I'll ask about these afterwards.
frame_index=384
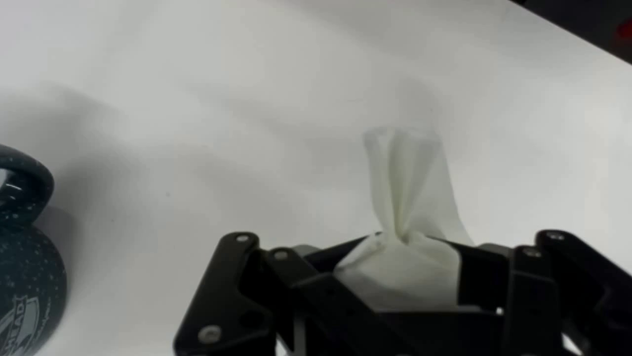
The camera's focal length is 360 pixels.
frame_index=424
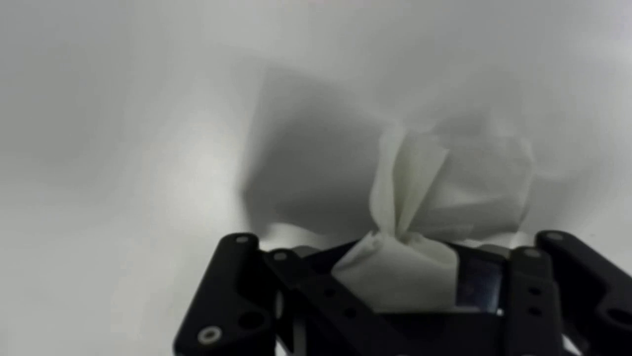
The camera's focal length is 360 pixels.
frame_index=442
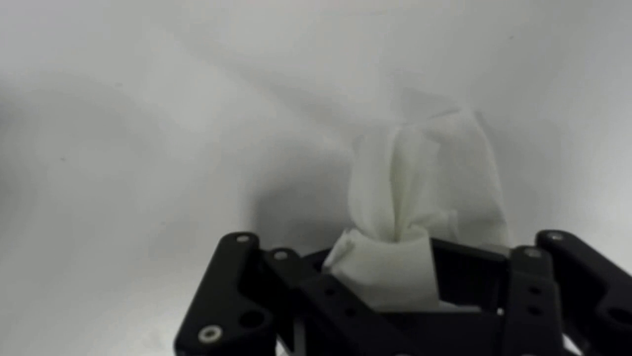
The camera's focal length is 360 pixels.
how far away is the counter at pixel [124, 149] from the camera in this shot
0.152 m
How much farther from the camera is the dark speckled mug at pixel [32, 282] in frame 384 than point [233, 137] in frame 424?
0.045 m
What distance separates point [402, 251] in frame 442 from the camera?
0.120 m
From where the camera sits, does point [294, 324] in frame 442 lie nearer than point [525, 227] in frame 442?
yes
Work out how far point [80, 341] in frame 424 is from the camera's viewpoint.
0.198 m
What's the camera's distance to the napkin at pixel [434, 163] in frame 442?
0.149 m
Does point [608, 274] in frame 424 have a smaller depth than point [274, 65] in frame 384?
yes
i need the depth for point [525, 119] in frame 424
0.125 m
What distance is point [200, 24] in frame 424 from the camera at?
0.110 m
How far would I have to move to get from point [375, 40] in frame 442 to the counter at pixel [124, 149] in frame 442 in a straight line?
0.114 m
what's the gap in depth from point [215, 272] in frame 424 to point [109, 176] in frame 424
0.032 m
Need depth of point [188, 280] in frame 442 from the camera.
0.157 m
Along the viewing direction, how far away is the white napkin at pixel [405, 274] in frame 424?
0.108 m
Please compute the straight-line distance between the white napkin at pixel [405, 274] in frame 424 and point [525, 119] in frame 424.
0.069 m
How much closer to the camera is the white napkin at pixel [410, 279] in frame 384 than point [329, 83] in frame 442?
0.033 m
